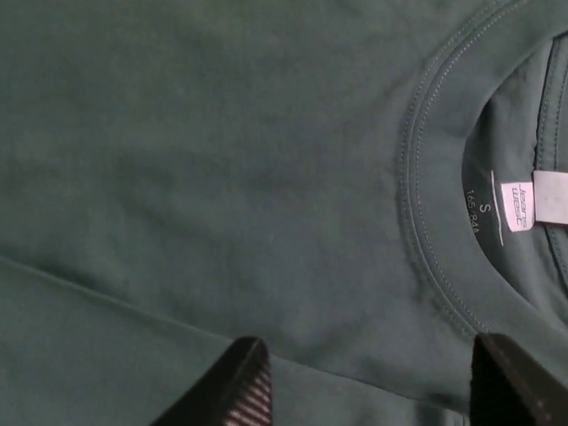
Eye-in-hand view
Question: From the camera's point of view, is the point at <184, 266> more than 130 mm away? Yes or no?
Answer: yes

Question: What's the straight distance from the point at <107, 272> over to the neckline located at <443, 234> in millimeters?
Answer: 131 mm

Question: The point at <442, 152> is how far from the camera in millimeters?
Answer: 256 mm

